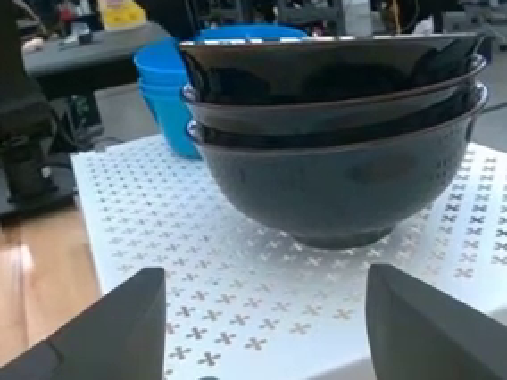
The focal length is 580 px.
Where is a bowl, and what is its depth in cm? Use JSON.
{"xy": [331, 195], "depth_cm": 19.9}
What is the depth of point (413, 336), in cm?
8.5
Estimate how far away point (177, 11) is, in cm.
40.0
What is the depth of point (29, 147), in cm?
73.1
